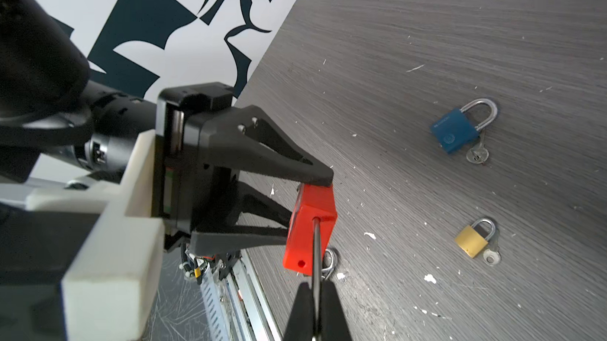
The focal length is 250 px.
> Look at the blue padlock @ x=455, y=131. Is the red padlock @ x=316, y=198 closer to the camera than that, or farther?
Closer.
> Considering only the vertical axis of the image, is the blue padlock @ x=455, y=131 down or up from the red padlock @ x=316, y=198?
Up.
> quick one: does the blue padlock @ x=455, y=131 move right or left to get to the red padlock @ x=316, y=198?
Left.
